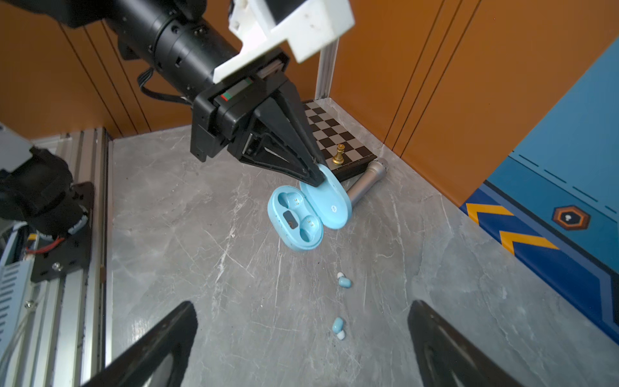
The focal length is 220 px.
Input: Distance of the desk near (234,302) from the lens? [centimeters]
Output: approx. 35.1cm
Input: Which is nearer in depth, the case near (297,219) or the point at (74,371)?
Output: the case near (297,219)
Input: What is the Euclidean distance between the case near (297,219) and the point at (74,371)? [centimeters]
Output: approx. 36.3cm
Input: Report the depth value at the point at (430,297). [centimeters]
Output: approx. 39.7cm
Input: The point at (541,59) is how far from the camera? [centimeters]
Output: approx. 37.5cm
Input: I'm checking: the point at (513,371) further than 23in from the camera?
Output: no
